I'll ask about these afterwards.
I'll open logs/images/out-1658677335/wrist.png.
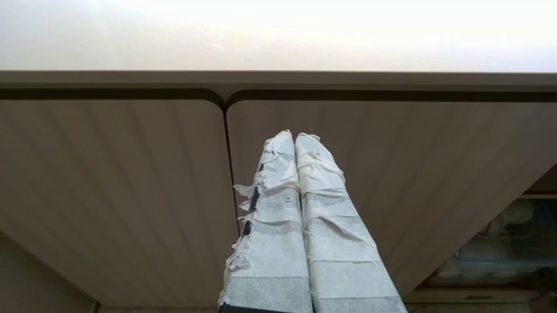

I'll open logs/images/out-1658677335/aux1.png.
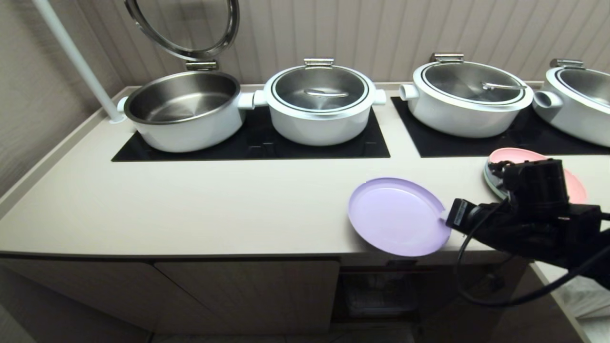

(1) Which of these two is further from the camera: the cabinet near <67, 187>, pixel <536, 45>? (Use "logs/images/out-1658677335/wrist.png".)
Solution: The cabinet near <67, 187>.
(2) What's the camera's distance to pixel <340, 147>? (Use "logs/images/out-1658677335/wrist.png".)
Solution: 17.5 inches.
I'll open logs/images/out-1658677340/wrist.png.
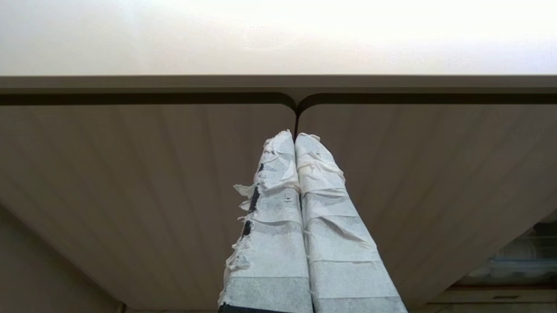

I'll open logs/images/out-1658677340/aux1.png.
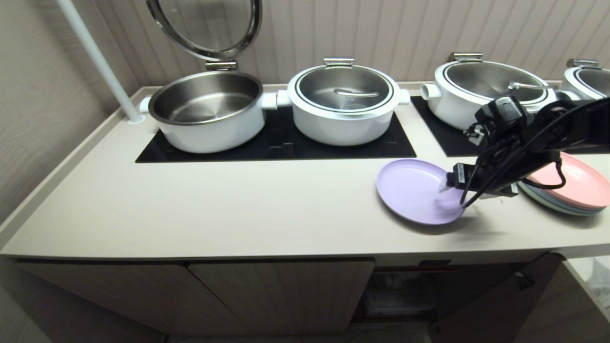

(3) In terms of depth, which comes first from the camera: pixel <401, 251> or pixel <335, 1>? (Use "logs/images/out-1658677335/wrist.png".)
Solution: Pixel <335, 1>.
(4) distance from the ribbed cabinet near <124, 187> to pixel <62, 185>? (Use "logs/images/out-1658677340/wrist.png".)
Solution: 3.4 inches.
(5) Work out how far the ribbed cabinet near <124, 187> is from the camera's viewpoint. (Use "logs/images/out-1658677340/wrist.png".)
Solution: 19.7 inches.
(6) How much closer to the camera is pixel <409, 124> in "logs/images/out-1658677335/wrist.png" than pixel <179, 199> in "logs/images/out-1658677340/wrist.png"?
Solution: 4.5 inches.
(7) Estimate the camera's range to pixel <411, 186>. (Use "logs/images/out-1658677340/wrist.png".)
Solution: 20.2 inches.
